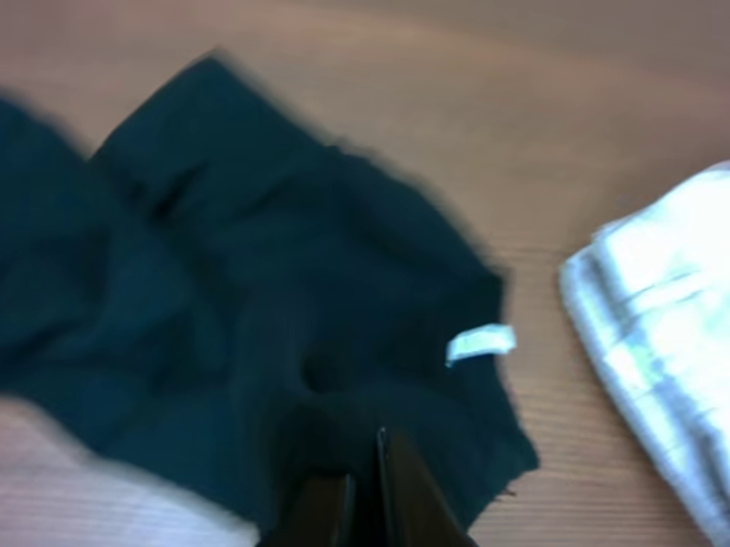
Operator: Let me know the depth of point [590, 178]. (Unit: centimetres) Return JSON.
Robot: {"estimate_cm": 47.3}
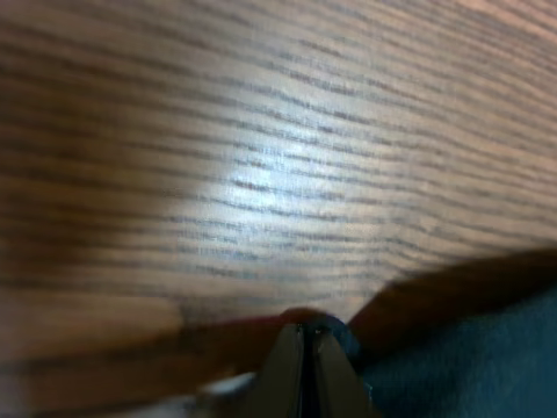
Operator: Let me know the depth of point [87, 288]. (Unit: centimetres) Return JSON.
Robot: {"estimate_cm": 8.4}
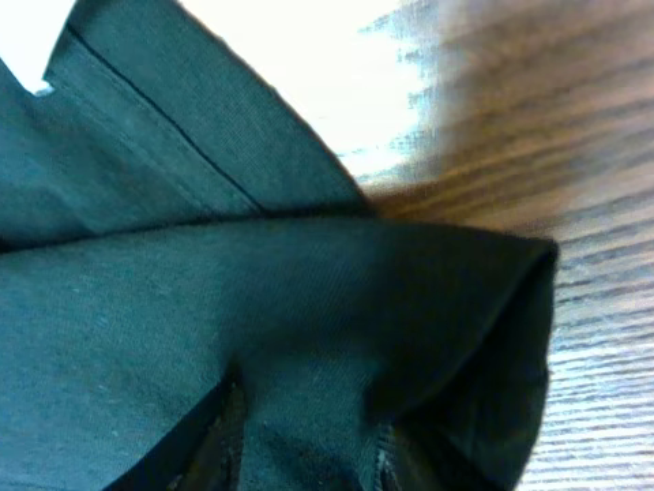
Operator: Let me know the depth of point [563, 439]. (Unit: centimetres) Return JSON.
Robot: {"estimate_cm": 10.2}
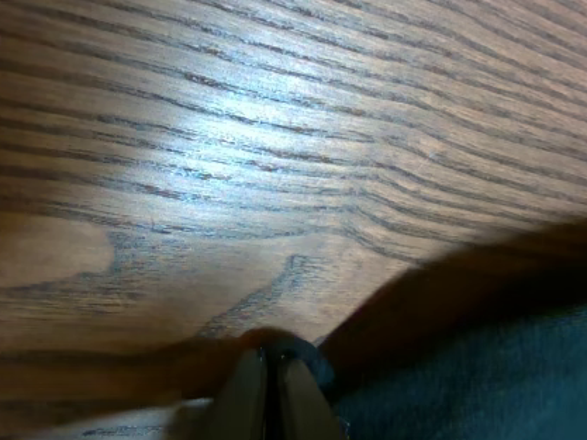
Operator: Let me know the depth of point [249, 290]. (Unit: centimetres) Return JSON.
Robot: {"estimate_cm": 9.5}
